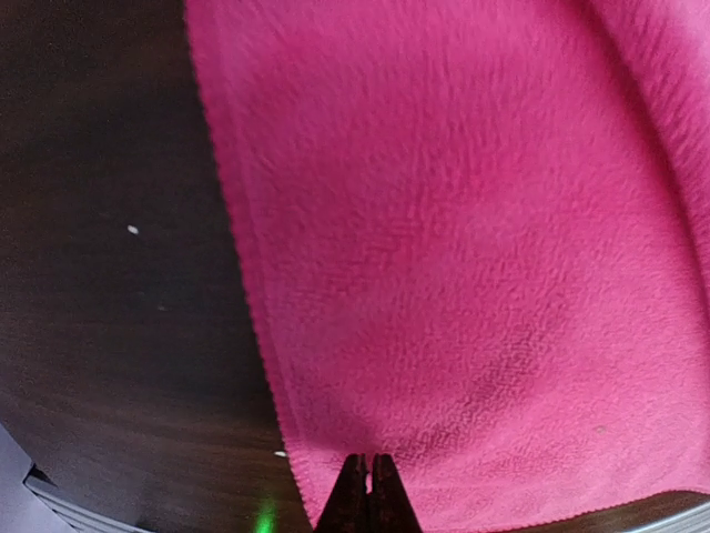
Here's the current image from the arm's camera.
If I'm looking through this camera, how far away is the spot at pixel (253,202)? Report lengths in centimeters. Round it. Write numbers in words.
seven centimetres
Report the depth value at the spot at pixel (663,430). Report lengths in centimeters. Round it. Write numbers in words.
nine centimetres
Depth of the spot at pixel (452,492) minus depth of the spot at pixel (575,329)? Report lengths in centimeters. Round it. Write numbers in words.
three centimetres
